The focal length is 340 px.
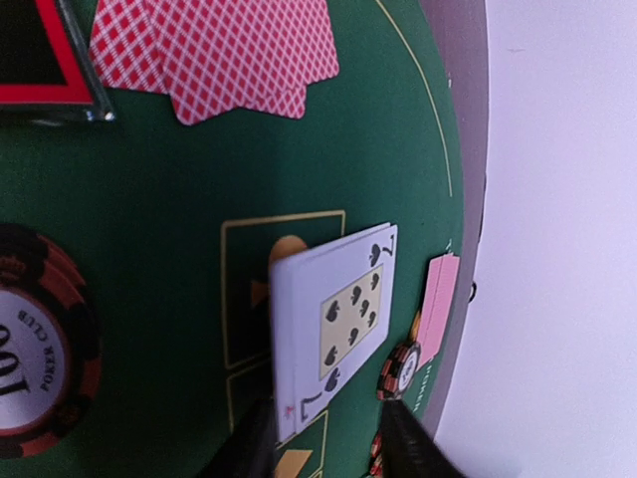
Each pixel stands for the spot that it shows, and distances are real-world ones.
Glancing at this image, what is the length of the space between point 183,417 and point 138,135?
72 millimetres

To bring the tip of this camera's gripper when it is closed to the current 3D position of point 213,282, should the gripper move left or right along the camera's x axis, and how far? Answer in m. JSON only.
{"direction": "left", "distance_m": 0.029}

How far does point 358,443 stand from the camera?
185mm

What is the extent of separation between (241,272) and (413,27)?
15.1 centimetres

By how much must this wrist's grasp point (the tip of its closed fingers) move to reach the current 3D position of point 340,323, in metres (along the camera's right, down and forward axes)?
(0.005, -0.023, 0.027)

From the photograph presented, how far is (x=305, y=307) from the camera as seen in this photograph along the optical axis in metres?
0.098

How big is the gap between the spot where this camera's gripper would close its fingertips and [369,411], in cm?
11.0

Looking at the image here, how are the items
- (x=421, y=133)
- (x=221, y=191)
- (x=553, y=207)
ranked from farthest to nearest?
(x=553, y=207), (x=421, y=133), (x=221, y=191)

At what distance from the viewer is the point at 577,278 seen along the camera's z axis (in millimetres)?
345

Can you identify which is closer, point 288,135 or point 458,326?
point 288,135

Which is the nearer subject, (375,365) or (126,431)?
(126,431)

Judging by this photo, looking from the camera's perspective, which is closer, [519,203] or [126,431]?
[126,431]

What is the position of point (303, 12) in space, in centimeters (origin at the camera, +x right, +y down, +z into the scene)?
(-0.6, -6.8, 8.7)

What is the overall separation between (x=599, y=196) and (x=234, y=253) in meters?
0.430

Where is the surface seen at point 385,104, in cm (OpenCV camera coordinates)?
(2.7, -5.7, 13.7)

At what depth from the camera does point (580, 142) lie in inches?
12.48

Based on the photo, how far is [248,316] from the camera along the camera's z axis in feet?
0.305

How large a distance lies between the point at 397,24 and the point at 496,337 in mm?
432

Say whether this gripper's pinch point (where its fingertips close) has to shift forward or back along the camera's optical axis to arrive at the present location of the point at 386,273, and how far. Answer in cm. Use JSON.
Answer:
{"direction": "forward", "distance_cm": 6.3}

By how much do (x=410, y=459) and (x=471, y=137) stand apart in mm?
290

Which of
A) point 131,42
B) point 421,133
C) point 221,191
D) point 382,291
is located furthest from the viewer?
point 421,133

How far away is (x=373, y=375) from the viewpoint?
17.8 cm

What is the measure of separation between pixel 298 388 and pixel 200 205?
0.065 m

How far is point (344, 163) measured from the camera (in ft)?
0.392

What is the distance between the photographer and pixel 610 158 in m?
0.297

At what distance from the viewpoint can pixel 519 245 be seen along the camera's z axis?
38.8cm

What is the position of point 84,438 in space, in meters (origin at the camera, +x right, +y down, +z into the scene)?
(-0.055, 0.046, 0.054)
